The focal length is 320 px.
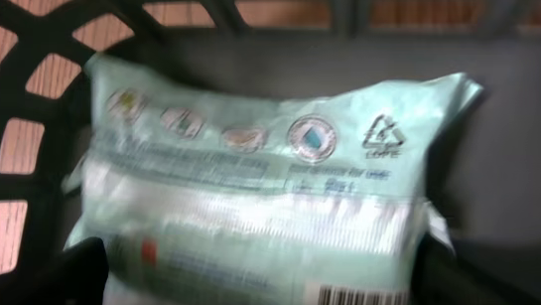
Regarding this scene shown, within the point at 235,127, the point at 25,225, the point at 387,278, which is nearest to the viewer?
the point at 387,278

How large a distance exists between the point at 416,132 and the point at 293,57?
46 mm

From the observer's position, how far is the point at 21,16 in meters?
0.092

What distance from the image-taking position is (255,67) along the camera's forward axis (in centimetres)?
11.1

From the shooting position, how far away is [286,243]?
0.270 feet

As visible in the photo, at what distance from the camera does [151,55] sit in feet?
0.395

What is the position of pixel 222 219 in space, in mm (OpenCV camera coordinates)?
(-13, 18, 87)

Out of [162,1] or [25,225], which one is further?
[25,225]

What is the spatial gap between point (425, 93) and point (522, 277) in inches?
2.33

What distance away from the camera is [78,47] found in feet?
0.367

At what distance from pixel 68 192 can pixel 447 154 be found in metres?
0.142

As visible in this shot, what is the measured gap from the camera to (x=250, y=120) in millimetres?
100

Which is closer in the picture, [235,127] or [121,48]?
[235,127]

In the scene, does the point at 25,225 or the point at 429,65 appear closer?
the point at 429,65

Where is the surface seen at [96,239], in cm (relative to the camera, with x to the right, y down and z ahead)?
(-4.9, 2.5, 8.9)

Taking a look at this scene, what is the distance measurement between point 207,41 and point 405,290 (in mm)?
98

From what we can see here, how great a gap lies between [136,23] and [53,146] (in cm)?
6.0

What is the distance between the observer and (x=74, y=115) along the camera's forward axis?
0.126 metres

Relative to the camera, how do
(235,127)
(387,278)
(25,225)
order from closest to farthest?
(387,278), (235,127), (25,225)

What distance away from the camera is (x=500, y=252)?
0.315ft

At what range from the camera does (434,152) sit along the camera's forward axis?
0.332 ft

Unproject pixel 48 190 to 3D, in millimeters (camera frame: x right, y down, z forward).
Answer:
(-90, 15, 126)
